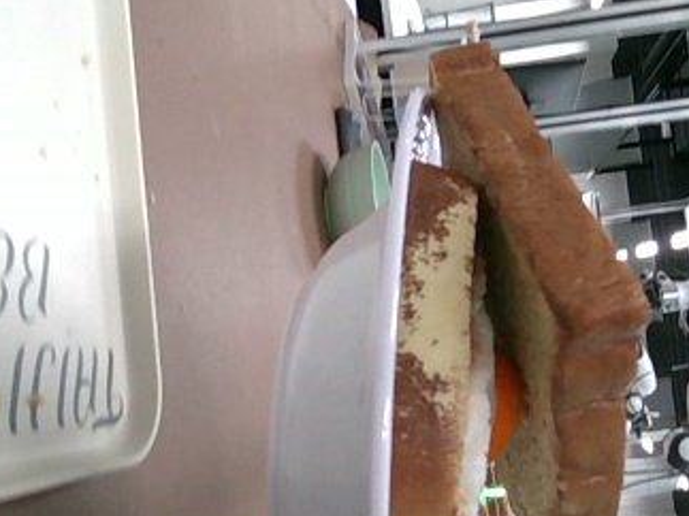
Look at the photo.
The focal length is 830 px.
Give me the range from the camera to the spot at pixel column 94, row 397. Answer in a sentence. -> The range from the camera to the spot at pixel column 94, row 397 is 0.329 m.
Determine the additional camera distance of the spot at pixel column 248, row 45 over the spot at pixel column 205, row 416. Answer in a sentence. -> In this image, the spot at pixel column 248, row 45 is behind the spot at pixel column 205, row 416 by roughly 0.198 m.
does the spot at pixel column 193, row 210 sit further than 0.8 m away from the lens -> no
